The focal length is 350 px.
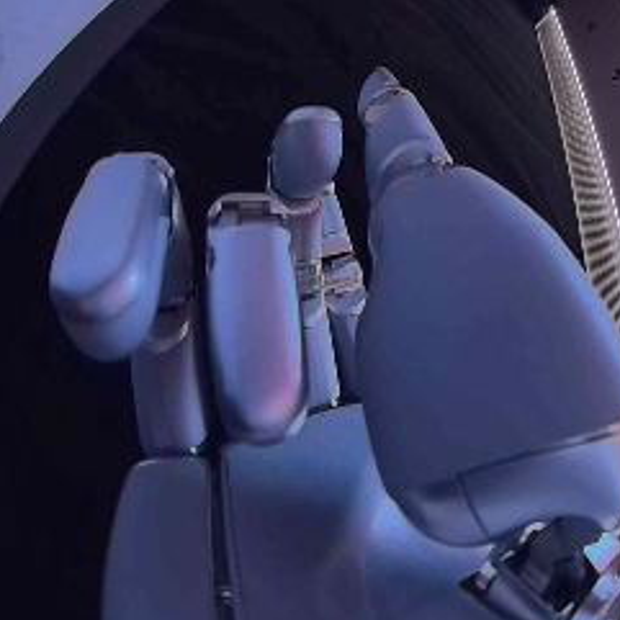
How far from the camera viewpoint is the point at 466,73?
4.243 feet

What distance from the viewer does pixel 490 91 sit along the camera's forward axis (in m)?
1.365

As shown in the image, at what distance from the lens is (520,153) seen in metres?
1.389

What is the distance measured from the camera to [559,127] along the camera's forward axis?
1756 mm

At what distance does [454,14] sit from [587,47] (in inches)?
49.83

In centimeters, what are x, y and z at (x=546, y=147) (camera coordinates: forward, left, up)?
(156.8, -135.5, 70.4)

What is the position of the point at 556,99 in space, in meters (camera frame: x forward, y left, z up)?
(1.798, -1.728, 1.140)

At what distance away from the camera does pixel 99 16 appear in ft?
0.776

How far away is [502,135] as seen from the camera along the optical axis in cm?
133.9

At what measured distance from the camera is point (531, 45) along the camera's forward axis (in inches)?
73.13

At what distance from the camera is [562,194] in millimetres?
1538

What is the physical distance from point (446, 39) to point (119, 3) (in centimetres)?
148.6

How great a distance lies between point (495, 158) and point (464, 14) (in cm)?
77.1

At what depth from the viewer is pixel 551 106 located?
1.785 meters

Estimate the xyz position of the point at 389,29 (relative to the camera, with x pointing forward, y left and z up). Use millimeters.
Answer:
(1060, -266, 819)
